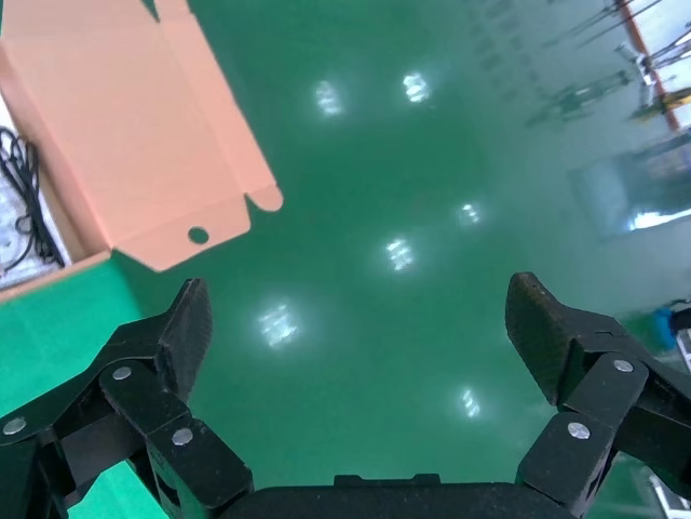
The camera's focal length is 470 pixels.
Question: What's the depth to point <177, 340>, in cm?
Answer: 11.7cm

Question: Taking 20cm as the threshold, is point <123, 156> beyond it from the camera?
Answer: yes

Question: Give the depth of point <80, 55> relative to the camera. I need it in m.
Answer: 0.495m

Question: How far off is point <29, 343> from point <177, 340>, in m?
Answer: 0.423m

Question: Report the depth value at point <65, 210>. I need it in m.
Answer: 0.481m

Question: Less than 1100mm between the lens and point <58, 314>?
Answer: yes

